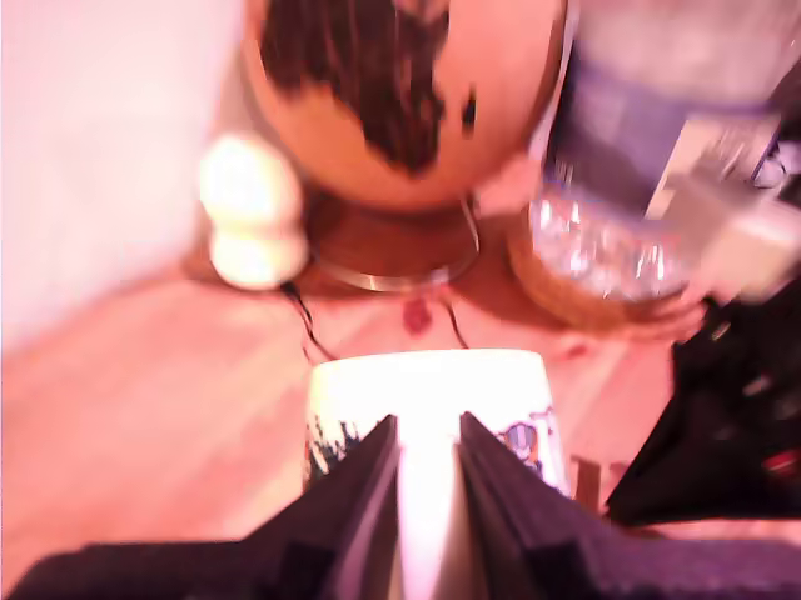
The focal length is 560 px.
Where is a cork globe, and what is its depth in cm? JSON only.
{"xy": [398, 100], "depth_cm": 34.4}
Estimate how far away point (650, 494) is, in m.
0.24
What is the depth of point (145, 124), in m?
0.41
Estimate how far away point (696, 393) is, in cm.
23.8
